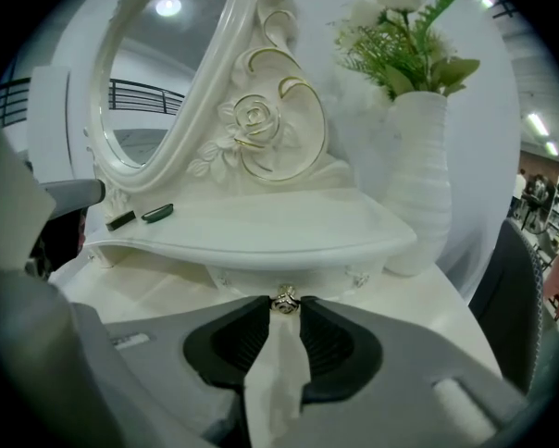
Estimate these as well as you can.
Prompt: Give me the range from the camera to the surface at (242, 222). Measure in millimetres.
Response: 122mm.

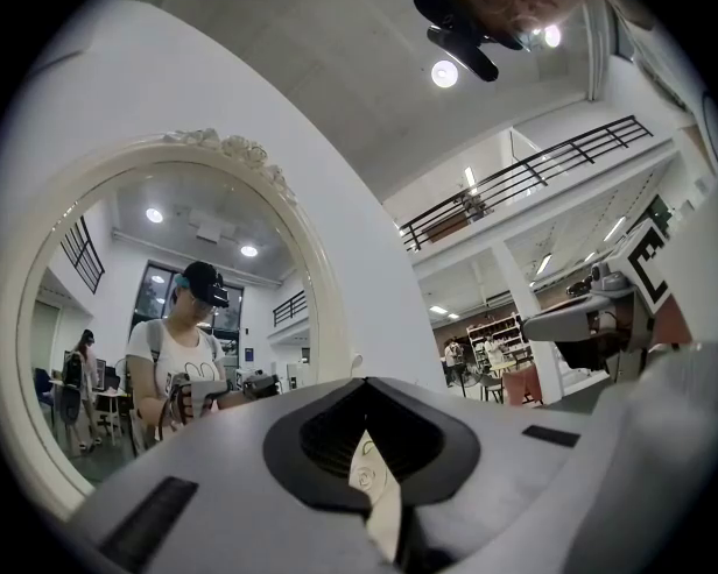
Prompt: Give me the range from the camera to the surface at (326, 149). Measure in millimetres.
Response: 844mm.

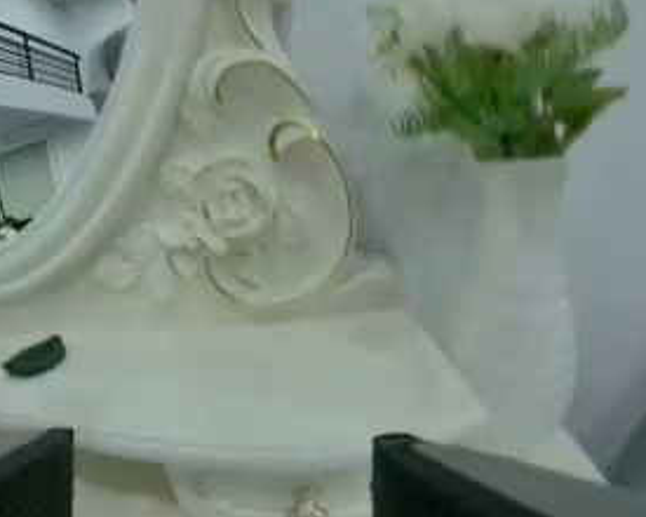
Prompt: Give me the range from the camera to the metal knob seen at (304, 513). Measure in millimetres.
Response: 176mm.

